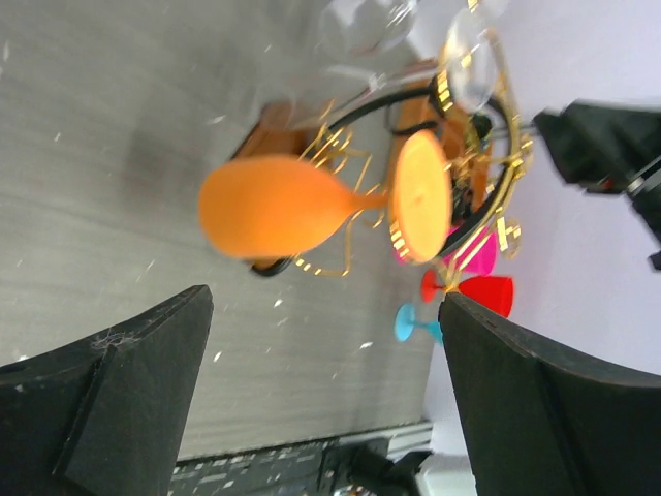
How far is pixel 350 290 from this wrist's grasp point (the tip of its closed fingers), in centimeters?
51.6

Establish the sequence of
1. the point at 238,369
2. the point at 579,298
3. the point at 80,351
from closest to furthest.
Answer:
1. the point at 80,351
2. the point at 238,369
3. the point at 579,298

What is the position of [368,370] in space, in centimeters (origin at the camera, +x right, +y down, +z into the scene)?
(6.7, 21.5, 72.1)

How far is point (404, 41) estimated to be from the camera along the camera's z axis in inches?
28.61

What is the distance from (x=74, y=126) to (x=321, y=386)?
1.549 feet

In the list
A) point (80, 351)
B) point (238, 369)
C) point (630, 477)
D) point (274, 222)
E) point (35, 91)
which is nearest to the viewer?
point (630, 477)

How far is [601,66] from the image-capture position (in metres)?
0.728

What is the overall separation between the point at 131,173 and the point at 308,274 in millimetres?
276

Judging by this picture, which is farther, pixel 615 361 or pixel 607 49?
pixel 615 361

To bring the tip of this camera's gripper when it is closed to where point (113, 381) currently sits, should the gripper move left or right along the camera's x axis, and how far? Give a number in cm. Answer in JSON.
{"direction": "left", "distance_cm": 4.3}

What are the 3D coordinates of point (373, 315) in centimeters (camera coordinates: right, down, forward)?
(7.5, 11.7, 71.8)

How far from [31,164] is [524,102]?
90.8cm

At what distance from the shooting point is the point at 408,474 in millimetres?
598

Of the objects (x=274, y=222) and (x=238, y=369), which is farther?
(x=238, y=369)

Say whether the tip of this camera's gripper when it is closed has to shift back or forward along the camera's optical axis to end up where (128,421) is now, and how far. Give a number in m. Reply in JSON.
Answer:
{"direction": "back", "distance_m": 0.059}

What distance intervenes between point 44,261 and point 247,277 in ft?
0.705

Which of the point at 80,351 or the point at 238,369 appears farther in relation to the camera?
the point at 238,369

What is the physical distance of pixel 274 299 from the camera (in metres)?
0.535

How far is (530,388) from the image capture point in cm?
8.4

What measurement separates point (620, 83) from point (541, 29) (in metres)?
0.217

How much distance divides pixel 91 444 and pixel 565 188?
1.010m

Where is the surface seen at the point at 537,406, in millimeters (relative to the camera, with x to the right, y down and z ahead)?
(42, 32, 81)

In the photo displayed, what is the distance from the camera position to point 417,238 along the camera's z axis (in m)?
0.230

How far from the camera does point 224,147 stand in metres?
0.458

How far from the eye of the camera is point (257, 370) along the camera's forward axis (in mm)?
523

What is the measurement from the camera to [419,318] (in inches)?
33.63

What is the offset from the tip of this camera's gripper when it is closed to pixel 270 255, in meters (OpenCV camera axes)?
(-0.043, -0.013, 0.149)
